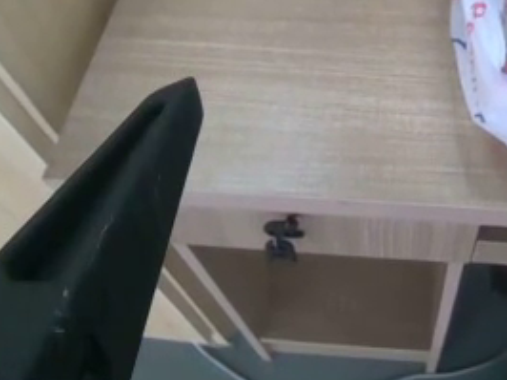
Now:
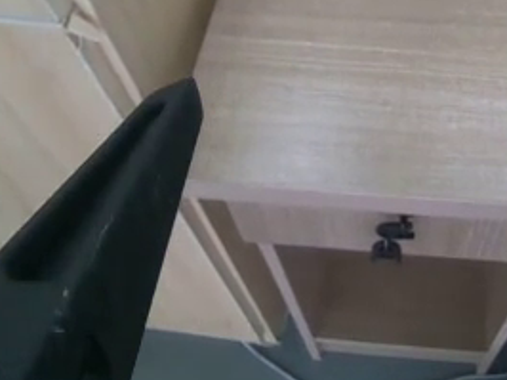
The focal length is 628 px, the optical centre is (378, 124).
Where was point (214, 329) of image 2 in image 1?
[159, 331]
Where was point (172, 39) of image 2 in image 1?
[65, 41]
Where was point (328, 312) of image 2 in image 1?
[273, 313]
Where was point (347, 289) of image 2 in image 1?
[293, 289]
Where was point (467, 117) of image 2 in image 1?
[353, 115]
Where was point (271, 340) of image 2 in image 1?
[221, 342]
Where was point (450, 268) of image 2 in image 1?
[397, 267]
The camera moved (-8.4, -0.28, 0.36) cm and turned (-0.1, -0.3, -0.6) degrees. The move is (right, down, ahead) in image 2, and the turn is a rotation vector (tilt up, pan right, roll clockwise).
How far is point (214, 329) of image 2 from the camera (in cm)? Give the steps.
Match in image 1: (159, 331)
Lens distortion: small
Without the rotation = (159, 331) rotated by (0.1, 0.3, 0.6) degrees = (161, 327)
Shift in x = 161 - 214 = -53 px
Pixels from centre = 161 - 378 = -217 px
Depth = (focal length × move right - pixels from centre × move ahead) / shift = (628 × (-8.4) - (-217) × 0.36) / (-53) = (-5275.2 - (-78.12)) / (-53) = -5197.08 / (-53) = 98.1 cm
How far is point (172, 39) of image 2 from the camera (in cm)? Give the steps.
Match in image 1: (65, 41)
Lens distortion: small
Without the rotation = (65, 41) rotated by (0.1, 0.3, 0.6) degrees = (70, 37)
Shift in x = 70 - 172 = -102 px
Pixels from centre = 70 - 378 = -308 px
Depth = (focal length × move right - pixels from centre × move ahead) / shift = (628 × (-8.4) - (-308) × 0.36) / (-102) = (-5275.2 - (-110.88)) / (-102) = -5164.32 / (-102) = 50.6 cm
